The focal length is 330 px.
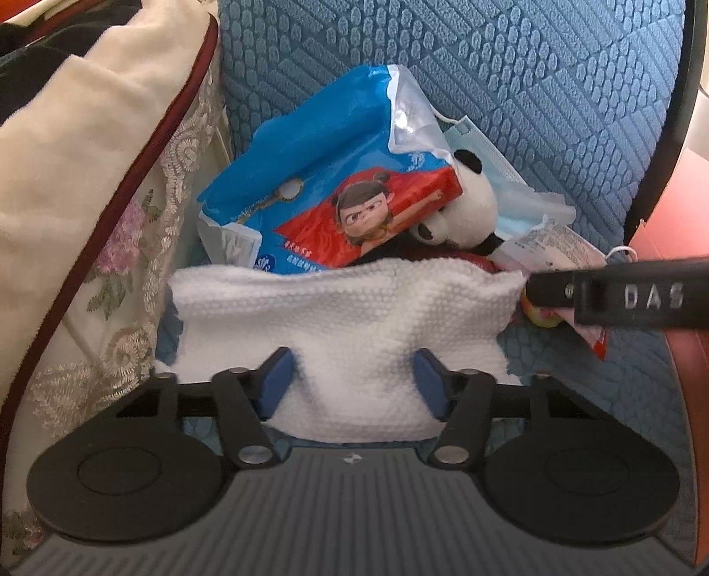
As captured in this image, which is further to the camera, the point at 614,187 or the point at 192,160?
the point at 614,187

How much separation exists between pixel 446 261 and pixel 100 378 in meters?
0.190

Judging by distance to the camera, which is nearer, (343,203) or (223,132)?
(343,203)

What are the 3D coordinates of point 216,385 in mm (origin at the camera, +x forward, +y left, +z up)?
(90, 41, -29)

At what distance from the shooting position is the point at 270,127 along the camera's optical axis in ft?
0.502

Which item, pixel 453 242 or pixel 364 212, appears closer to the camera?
pixel 364 212

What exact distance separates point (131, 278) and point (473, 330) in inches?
7.17

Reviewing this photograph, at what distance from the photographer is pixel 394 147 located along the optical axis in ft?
0.488

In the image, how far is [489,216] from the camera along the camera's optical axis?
0.176 meters

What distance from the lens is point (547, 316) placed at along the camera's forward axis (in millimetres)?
172

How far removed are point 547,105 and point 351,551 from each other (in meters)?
0.272

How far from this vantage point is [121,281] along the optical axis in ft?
0.479

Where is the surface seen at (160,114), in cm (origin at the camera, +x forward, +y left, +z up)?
(14.3, 10.8, 9.5)

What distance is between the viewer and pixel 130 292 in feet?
0.501

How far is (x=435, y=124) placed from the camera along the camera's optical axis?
0.143 meters

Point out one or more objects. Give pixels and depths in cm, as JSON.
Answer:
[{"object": "blue face mask", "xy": [510, 195], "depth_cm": 23.0}, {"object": "panda plush", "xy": [470, 208], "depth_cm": 16.7}, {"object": "white knit cloth", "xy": [346, 319], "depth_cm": 16.0}]

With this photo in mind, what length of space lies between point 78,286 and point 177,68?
0.137 m

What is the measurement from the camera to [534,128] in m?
0.207
